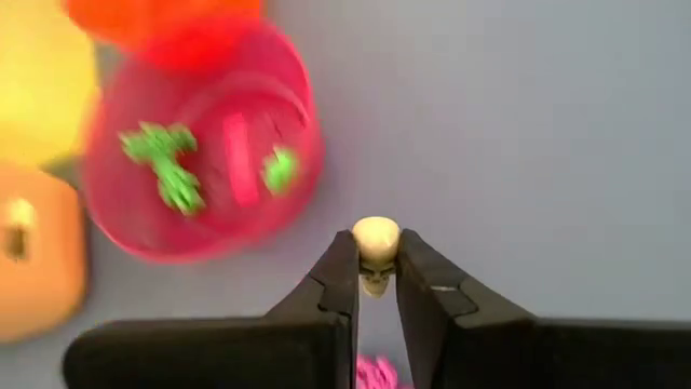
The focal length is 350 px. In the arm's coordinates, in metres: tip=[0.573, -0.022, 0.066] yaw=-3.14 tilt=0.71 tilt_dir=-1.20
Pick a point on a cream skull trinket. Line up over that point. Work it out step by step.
Cream skull trinket: pixel (376, 251)
Where the gripper would land: (376, 253)
Gap right in the picture ≈ 0.002 m
Gap up in the picture ≈ -0.001 m
Picture right, in the arm's axes = (cos(yaw), sin(yaw)) = (cos(-3.14), sin(-3.14)) = (-1.000, -0.002)
Picture up, in the arm's axes = (-sin(yaw), cos(yaw)) = (0.002, -1.000)
Move = gap right × picture right + gap up × picture up = 0.002 × (-1.000, -0.002) + (-0.001) × (0.002, -1.000) = (-0.002, 0.001) m
Goal = tip + move = (0.573, -0.022) + (-0.002, 0.001) = (0.571, -0.021) m
Length of the move = √((-0.002)² + 0.001²) = 0.002 m
Lined up before the move (within 0.02 m)? 0.002 < 0.02, so yes
